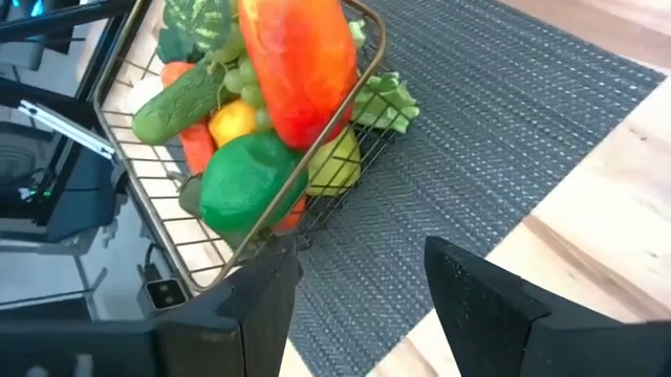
Operator: If you slide a sheet of paper down over the printed photo from its top edge, which of the cucumber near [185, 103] or the green pepper near [253, 163] gets hidden first?
Robot: the cucumber
Operator: Gust hitting the basket near [203, 256] on its outward-facing side: would it move left or right in the photo?
Robot: right
Operator: If you rotated this photo by 180 degrees, would the green pepper near [253, 163] be the lower of the two, compared with the cucumber?
Robot: no
Operator: Along the image's horizontal, which way should someone push the cucumber to move it toward the red pepper near [299, 42], right or left?
Robot: right
Operator: A robot ignoring depth compares the image sizes of the red pepper near [299, 42] and the cucumber. Would it underestimate or overestimate the true size of the red pepper near [299, 42] relative to the cucumber?
Robot: overestimate
Operator: If the robot turned its wrist camera as little as possible so that the cucumber ended up dead centre, would it turn right or left?
Robot: left
